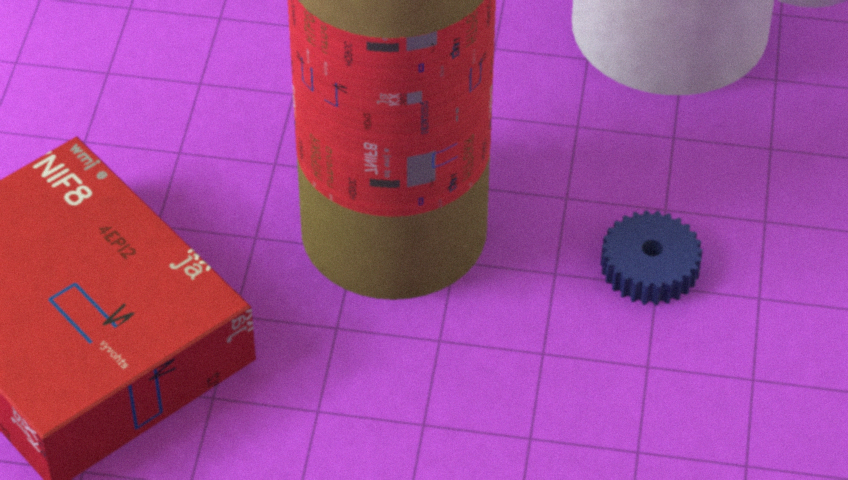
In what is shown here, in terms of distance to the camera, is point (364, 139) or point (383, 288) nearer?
point (364, 139)

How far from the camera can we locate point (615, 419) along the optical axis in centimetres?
69.1

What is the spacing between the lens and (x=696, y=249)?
72.2 centimetres

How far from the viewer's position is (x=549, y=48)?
2.600ft

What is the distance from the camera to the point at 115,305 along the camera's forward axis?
68.3 cm

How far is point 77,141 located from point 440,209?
121 millimetres

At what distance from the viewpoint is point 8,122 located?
76.9cm

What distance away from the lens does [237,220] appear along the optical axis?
2.432 ft

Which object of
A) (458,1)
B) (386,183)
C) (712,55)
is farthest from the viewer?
(712,55)

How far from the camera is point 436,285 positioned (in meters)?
0.720

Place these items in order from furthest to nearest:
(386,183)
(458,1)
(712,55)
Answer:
(712,55), (386,183), (458,1)

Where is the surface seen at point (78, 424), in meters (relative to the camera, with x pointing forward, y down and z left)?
(0.660, 0.053, 0.099)

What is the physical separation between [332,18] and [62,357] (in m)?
0.130

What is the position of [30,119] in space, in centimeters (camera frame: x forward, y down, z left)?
(77.0, -4.0, 13.2)

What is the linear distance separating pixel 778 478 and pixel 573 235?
110 millimetres

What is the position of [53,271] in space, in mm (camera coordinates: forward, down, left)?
(692, 9, 112)

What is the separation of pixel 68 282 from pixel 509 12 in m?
0.201

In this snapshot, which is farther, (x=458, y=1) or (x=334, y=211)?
(x=334, y=211)

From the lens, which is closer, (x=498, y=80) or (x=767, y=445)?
(x=767, y=445)

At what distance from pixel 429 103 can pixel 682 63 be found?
14.1 centimetres

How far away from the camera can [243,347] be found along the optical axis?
695 millimetres

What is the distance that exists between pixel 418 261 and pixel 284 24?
0.432 feet

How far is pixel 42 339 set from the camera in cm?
67.5
